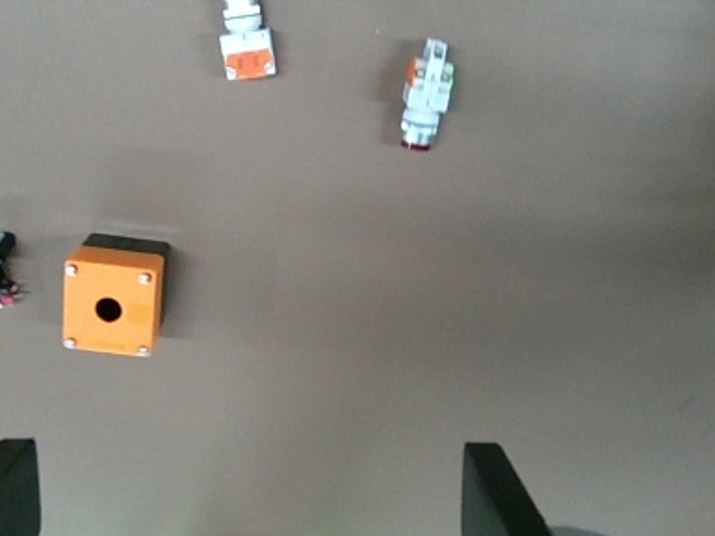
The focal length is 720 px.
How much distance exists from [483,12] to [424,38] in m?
0.049

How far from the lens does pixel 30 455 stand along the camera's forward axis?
0.481 ft

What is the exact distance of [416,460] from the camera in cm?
70.6

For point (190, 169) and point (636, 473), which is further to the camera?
point (636, 473)

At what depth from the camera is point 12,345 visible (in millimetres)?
633

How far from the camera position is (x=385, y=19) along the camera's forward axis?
547 mm

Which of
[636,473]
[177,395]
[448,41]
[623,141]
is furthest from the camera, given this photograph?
[636,473]

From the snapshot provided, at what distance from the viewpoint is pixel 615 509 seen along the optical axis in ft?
2.431

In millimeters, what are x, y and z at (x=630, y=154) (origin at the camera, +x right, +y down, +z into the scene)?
(222, -94, 603)

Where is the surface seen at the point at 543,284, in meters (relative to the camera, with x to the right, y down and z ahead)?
(0.160, 0.013, 0.643)

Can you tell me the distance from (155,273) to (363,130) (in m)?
0.201

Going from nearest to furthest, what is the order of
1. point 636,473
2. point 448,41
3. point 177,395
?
point 448,41
point 177,395
point 636,473

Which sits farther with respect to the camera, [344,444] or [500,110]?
[344,444]

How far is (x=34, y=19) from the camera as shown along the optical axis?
52.6cm

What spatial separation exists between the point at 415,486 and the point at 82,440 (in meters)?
0.321

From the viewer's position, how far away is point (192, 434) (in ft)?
2.231

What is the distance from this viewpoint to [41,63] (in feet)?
1.770

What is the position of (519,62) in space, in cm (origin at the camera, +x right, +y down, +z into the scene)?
(12.7, -16.3, 56.7)

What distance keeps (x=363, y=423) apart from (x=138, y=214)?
283 millimetres

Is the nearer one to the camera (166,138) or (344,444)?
(166,138)

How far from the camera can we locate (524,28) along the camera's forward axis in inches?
21.94

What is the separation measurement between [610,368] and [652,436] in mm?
89

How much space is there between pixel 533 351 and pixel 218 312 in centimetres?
28.4
